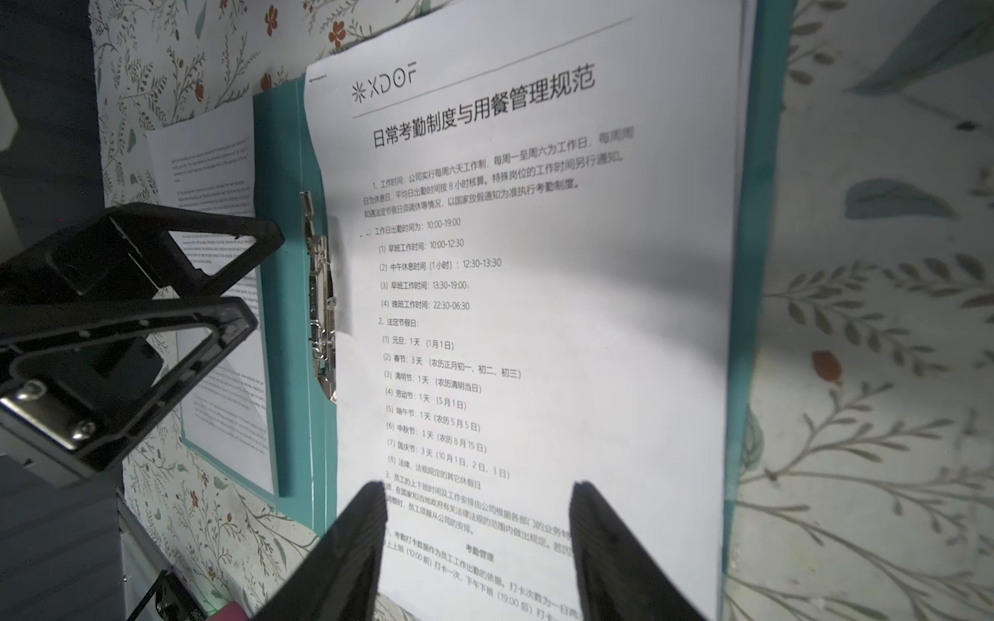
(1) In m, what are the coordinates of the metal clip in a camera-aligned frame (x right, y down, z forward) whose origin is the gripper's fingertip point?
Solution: (-0.093, -0.055, 0.115)
